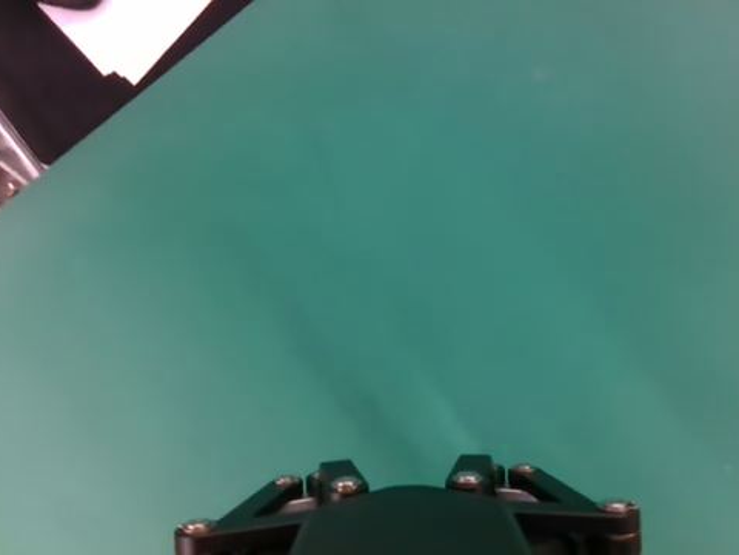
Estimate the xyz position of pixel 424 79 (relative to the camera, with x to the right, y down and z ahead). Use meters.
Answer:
(0.035, -0.126, 0.444)

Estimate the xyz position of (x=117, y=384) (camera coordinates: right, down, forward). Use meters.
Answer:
(-0.161, 0.069, 0.457)

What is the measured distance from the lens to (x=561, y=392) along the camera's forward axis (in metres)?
0.426

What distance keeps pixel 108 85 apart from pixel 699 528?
0.465 meters

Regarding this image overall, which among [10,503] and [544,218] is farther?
[10,503]

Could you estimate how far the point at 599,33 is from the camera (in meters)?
0.433

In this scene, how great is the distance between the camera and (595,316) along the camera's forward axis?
1.396ft

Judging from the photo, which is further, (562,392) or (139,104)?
(139,104)

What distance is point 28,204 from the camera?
0.467 metres

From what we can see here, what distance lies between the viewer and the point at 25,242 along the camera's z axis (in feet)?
1.531

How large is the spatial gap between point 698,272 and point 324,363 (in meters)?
0.240

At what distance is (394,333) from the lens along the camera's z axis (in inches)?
17.29

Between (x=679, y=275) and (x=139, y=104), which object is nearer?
(x=679, y=275)

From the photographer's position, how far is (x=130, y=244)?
0.460 m

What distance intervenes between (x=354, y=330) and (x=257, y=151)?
0.429 ft

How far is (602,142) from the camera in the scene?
1.410 ft

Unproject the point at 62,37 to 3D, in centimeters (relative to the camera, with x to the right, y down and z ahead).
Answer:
(-19.9, -15.6, 47.1)

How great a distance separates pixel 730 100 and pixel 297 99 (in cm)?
27.1

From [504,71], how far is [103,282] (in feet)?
0.949

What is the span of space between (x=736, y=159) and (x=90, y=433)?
0.442m

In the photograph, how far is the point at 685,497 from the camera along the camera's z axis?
41.4 centimetres
